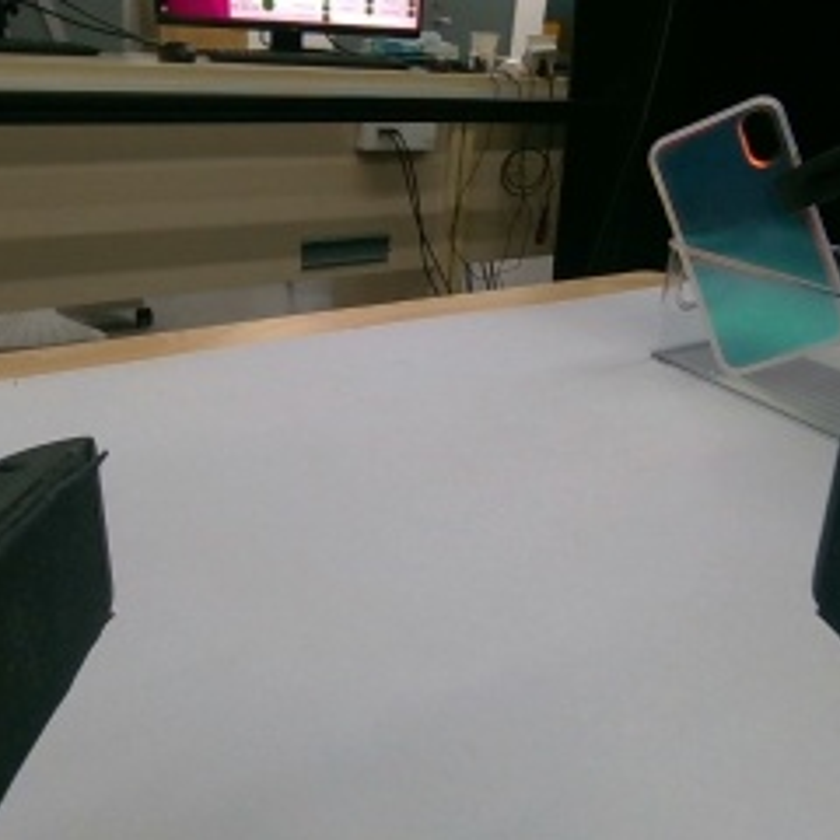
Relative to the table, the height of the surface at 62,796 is 0.0 inches.
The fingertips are 4.4 inches off the table.
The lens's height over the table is 6.6 inches.
